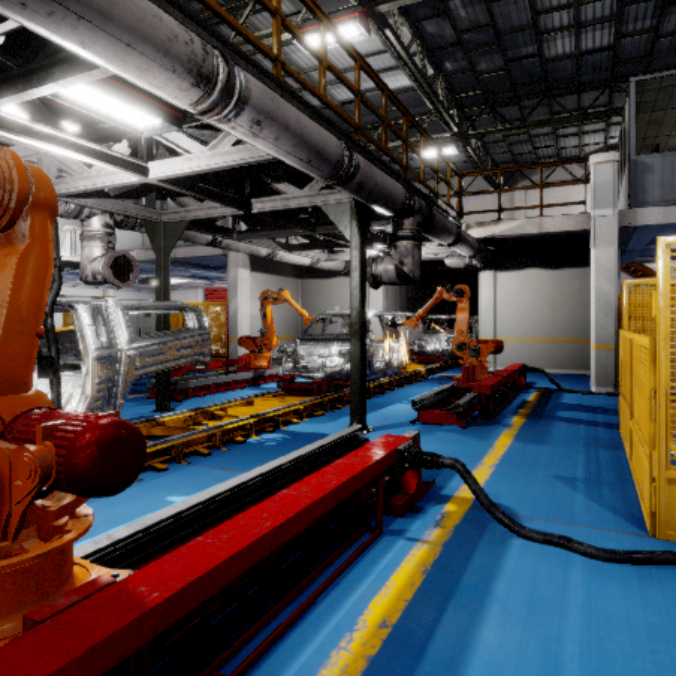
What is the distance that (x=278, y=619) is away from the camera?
269 centimetres

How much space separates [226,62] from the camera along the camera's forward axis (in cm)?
360

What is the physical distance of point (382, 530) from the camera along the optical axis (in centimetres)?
370

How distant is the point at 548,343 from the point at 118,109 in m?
13.2

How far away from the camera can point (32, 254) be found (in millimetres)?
2383

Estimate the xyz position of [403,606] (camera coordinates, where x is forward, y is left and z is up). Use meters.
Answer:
(2.76, -0.38, -1.52)

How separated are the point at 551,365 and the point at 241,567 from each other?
14255 millimetres

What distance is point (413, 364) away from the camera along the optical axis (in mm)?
15957

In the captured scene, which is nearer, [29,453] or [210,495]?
[29,453]

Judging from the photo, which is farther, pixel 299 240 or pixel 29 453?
pixel 299 240

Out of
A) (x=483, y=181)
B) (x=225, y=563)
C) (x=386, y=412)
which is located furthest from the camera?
(x=483, y=181)

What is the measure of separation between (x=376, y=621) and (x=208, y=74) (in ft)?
12.1

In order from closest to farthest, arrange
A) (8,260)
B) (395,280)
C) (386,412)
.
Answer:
(8,260) < (395,280) < (386,412)

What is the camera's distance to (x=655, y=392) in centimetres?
341

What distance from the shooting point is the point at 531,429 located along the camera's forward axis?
22.9 feet

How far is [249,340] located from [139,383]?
10.2 ft

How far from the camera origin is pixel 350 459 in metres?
3.53

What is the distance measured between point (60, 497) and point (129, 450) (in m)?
0.63

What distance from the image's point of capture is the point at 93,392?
15.0 ft

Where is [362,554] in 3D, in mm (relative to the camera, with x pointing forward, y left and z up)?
(3388, -186, -1501)

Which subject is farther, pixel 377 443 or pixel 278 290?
pixel 278 290

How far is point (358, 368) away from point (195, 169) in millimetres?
3356

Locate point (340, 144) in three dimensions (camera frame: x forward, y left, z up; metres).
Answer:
(5.19, -0.04, 2.13)
